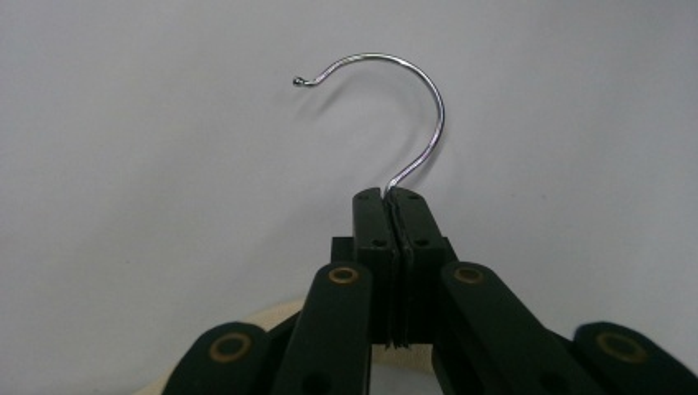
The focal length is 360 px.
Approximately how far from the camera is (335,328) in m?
0.057

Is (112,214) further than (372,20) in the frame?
No

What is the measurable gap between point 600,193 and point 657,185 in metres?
0.020

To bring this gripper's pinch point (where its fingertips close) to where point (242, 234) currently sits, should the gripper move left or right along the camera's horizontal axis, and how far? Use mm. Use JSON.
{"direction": "left", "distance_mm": 46}

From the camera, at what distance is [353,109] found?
13.5 centimetres

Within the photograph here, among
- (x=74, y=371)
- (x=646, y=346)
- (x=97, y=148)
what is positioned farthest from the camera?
(x=97, y=148)

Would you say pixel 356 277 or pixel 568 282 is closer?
pixel 356 277

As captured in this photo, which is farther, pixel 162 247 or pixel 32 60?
pixel 32 60

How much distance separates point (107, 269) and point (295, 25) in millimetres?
116

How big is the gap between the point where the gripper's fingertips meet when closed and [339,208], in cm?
1.6

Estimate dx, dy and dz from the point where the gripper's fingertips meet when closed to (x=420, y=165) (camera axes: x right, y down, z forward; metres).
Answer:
(0.016, -0.019, 0.014)

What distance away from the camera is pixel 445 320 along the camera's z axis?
72 millimetres

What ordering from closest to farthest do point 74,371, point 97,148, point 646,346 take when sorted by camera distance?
point 646,346, point 74,371, point 97,148

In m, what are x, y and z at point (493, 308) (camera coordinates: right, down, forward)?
(0.024, 0.019, 0.061)

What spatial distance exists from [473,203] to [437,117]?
0.035 m

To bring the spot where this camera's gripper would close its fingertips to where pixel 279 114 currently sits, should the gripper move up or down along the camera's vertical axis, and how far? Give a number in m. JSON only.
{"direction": "up", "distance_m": 0.039}

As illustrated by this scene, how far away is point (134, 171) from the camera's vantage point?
0.130m

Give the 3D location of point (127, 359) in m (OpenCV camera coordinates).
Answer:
(-0.069, 0.050, 0.110)

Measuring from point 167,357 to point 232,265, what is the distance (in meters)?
0.033

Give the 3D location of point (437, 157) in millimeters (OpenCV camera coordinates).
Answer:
(31, -14, 128)

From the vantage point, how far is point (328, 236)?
0.393ft

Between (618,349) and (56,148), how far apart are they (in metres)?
0.177

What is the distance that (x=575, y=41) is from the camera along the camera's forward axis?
0.463 feet

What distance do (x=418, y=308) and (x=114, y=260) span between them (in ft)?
0.340

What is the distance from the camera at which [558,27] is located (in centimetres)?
14.4

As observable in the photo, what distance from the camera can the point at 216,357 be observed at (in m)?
0.055

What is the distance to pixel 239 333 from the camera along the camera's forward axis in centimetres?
6.0
